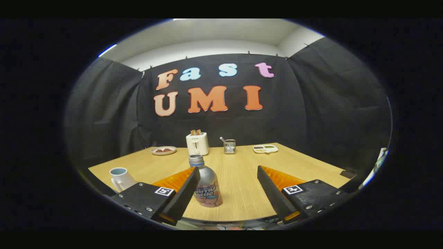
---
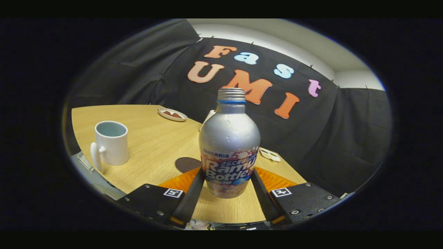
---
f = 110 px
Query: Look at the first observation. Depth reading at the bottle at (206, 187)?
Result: It's about 7.1 inches away.
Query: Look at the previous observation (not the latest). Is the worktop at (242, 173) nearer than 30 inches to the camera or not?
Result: yes
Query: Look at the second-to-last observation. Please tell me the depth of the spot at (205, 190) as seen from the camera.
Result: I'd say 7.1 inches.
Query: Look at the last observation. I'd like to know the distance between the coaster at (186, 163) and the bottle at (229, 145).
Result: That's roughly 10.3 inches.
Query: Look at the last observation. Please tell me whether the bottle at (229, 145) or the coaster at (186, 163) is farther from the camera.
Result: The coaster is the more distant one.
